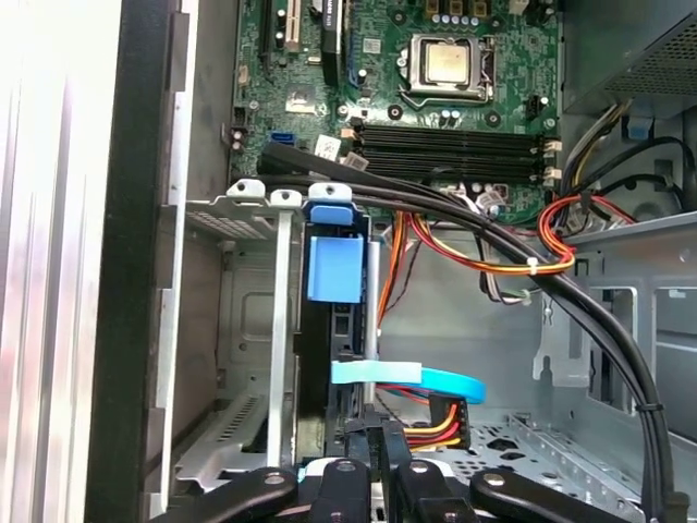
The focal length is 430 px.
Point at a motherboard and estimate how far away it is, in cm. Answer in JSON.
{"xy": [433, 92], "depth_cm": 32.0}
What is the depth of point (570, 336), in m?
0.27
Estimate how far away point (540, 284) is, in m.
0.24
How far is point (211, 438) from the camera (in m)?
0.22
